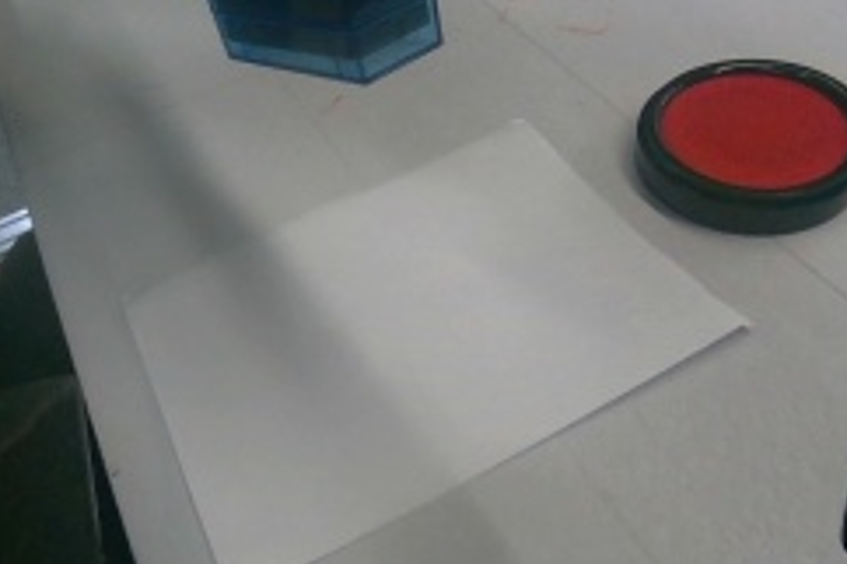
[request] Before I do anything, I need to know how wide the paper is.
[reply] approximately 14.6 cm
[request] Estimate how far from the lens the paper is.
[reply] approximately 21.8 cm
